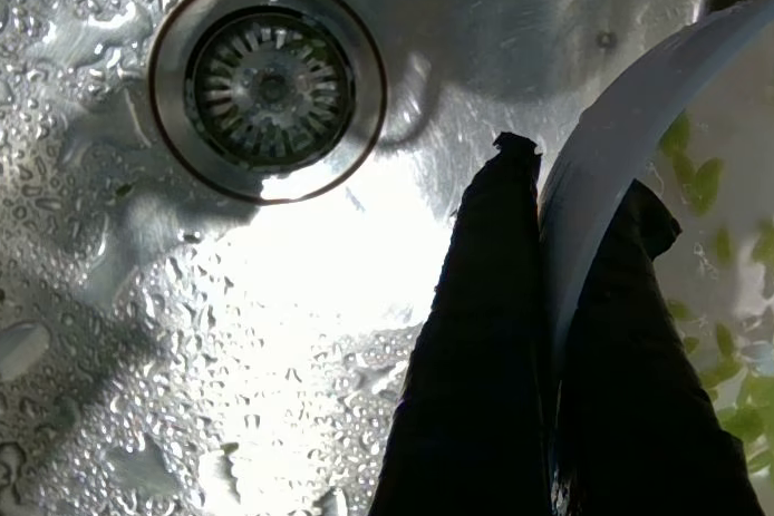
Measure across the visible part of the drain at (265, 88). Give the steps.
Actual span ≈ 12.0 cm
Edges: (151, 88), (384, 88)
Apparent span = 384 - 151 = 233 px
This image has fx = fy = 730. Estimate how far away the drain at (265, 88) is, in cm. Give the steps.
Depth = focal length * actual span / apparent span = 730 * 12.0 / 233 = 37.6 cm
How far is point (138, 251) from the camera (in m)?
0.387
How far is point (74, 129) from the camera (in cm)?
36.3
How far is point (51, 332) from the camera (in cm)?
38.4
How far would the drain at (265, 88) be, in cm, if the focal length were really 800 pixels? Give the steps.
Depth = focal length * actual span / apparent span = 800 * 12.0 / 233 = 41.2 cm
